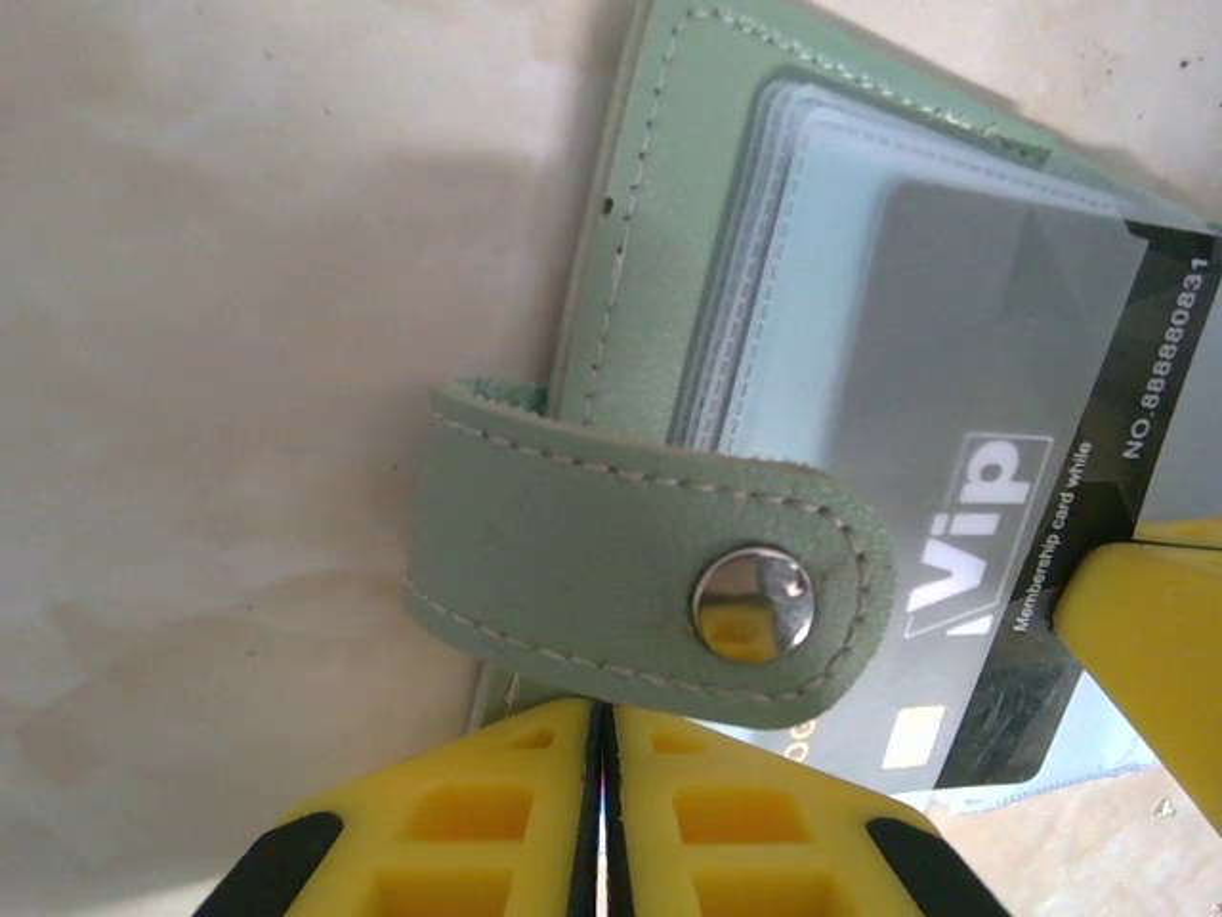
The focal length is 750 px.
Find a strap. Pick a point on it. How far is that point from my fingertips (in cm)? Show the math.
Where the fingertips would meet: pixel (604, 739), depth ≈ 9.4 cm
Strap: pixel (566, 539), depth ≈ 6.2 cm
Ahead = object depth - fingertip depth = 6.2 - 9.4 = -3.2 cm
Right of the fingertips ≈ -0.3 cm
Down from the fingertips ≈ -2.8 cm
Distance = √(ahead² + right² + down²) = √((-3.2)² + (-0.3)² + (-2.8)²) = 4.3 cm
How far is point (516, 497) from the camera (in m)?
0.06
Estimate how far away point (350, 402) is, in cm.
7.3
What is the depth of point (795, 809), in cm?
6.7
